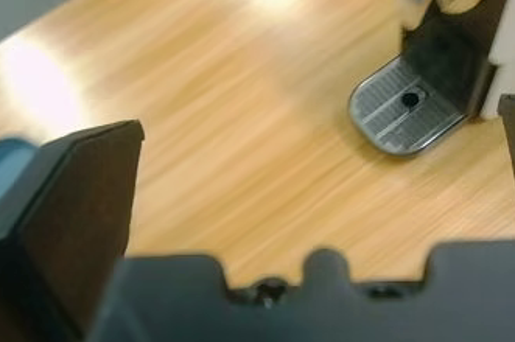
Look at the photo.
Taking min over x of the image's centre point and the drip tray at pixel x=397, y=109, which would be picked, the object or the centre?
[A] the centre
[B] the object
A
If you cut the picture in two and binned the half with the drip tray at pixel x=397, y=109, which half, right or left, did you bin?
[A] right
[B] left
A
